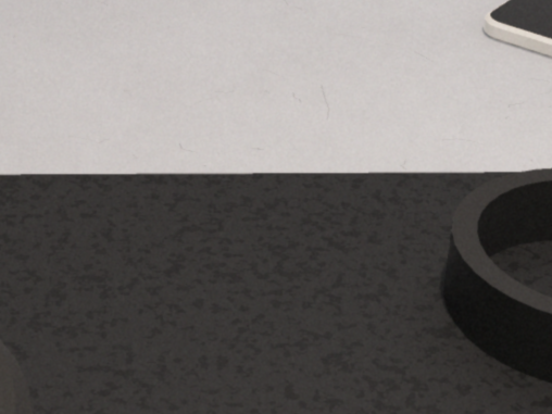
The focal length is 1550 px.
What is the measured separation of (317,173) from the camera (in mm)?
558

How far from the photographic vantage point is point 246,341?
0.47 metres

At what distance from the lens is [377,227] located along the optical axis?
0.53 metres

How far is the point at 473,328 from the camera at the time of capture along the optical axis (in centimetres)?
47.2

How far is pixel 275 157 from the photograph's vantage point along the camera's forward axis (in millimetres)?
567

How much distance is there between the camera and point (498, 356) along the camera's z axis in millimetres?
466

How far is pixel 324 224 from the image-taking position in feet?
1.73

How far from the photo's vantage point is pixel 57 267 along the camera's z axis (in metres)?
0.50

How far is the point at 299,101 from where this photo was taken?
60.6 centimetres
